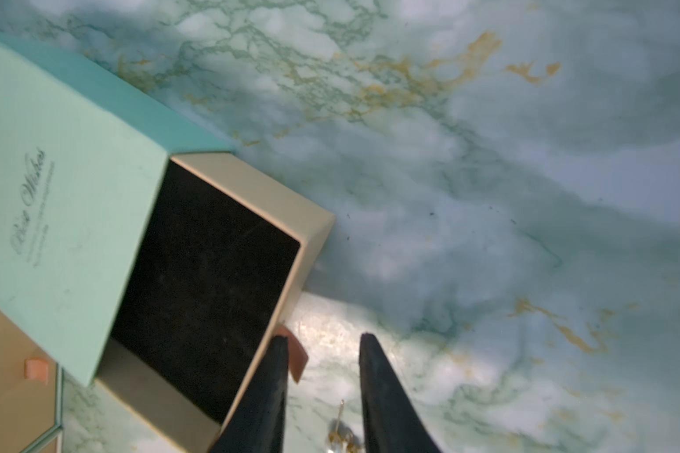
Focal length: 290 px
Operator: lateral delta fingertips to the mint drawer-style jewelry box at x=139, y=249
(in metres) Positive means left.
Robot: 0.058
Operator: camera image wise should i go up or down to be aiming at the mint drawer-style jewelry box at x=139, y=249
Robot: up
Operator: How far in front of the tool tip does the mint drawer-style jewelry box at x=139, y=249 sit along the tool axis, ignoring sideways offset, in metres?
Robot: 0.013
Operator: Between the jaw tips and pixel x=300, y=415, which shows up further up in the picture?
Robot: the jaw tips
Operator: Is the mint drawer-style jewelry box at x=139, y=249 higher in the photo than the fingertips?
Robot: yes
